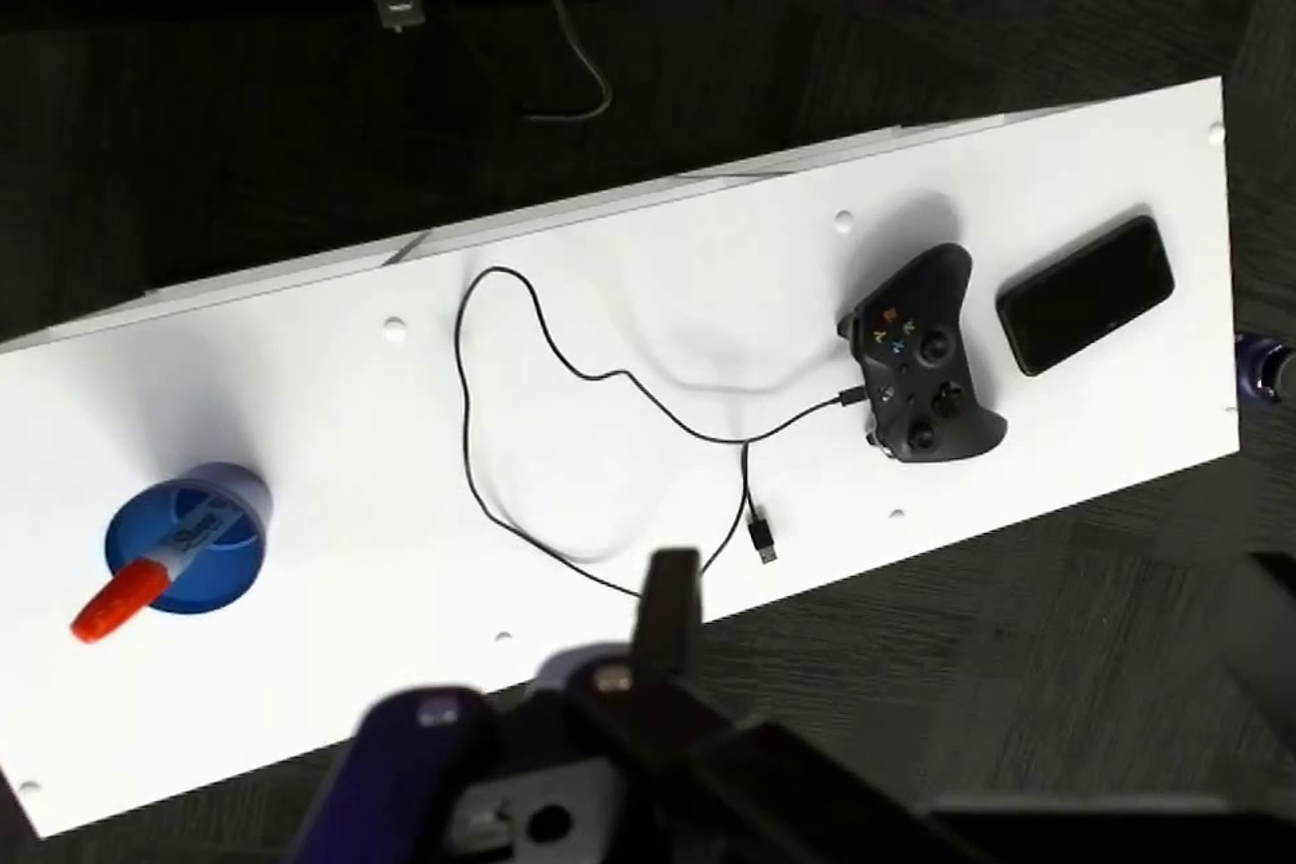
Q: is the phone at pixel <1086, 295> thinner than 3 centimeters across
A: No.
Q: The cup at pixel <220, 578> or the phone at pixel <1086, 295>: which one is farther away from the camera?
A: The phone.
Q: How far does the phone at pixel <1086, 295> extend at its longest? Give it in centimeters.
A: 14.2 centimeters.
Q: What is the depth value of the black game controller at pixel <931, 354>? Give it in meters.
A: 0.664 meters.
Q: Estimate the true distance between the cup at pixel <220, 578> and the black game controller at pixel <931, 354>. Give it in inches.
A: 17.9 inches.
